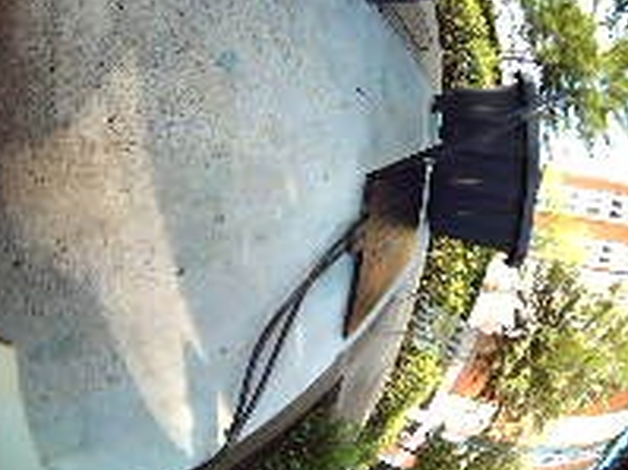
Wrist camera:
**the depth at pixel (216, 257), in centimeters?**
14.0cm

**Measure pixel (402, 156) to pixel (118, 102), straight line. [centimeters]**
42.9cm

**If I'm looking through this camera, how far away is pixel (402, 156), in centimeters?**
40.9cm

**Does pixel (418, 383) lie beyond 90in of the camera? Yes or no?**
Yes

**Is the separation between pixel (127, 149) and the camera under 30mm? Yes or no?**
No

